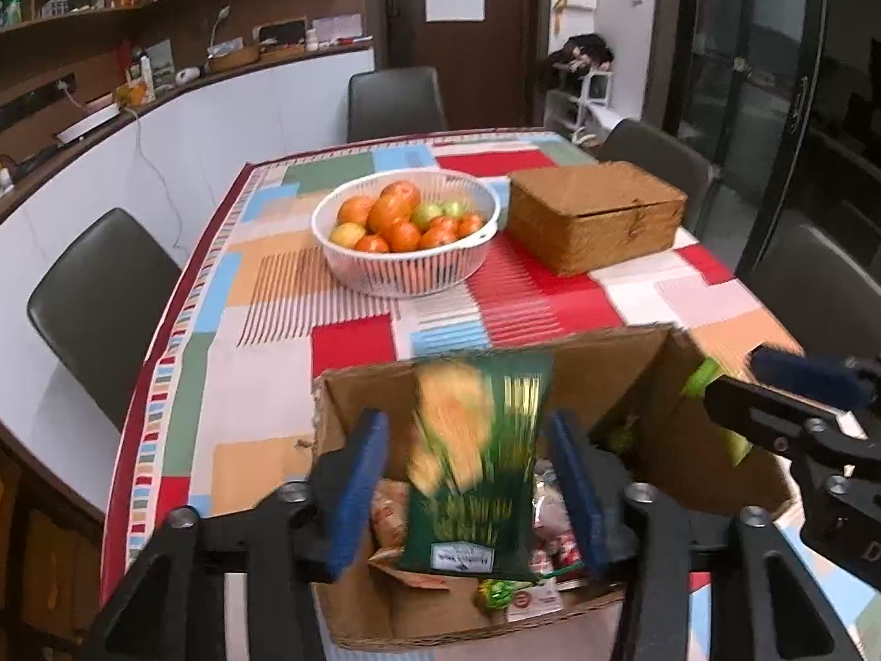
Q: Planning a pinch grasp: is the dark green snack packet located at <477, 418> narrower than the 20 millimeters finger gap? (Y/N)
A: N
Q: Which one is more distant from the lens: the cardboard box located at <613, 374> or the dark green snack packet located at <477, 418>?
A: The cardboard box
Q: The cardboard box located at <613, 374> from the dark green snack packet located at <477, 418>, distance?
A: ~17.2 centimeters
